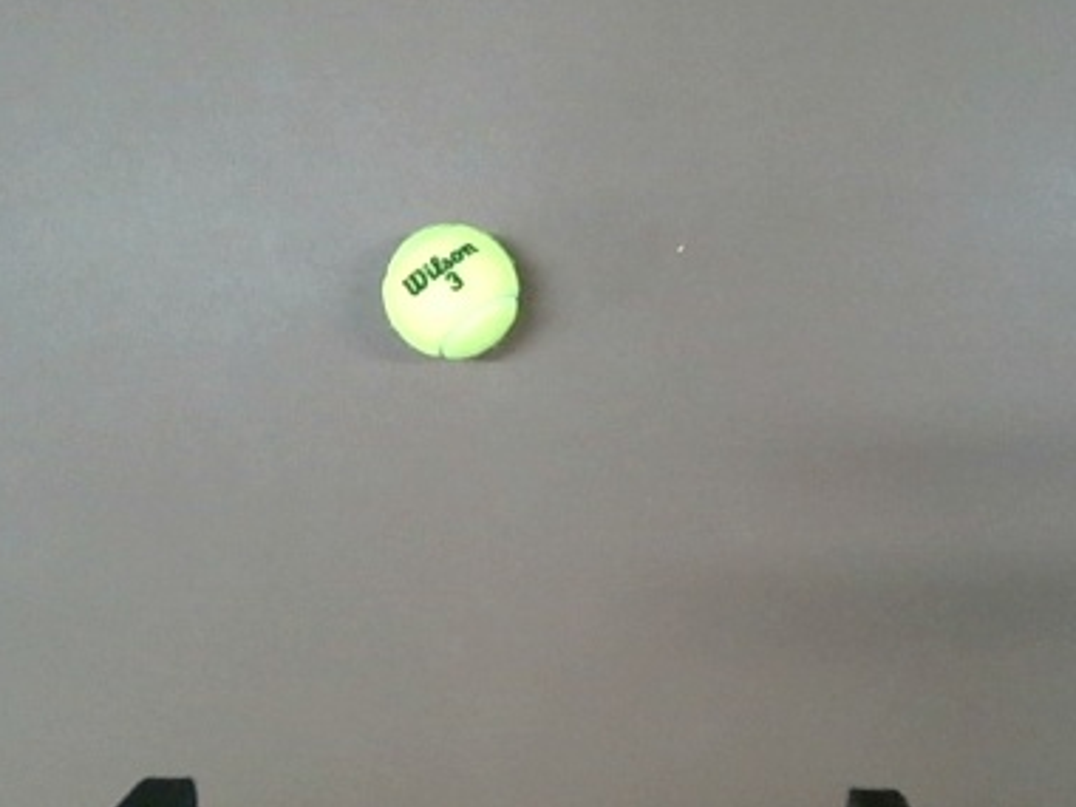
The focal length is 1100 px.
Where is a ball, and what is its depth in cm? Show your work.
Location: (454, 281)
Opposite edges: (383, 291), (516, 291)
Size in the image = 516 - 383 = 133 px
Physical size ≈ 6.6 cm
Distance = focal length · physical size / size in the image = 1100 · 6.6 / 133 = 54.6 cm
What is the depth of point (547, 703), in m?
0.620
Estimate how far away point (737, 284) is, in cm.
59.5
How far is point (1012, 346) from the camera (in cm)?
59.6
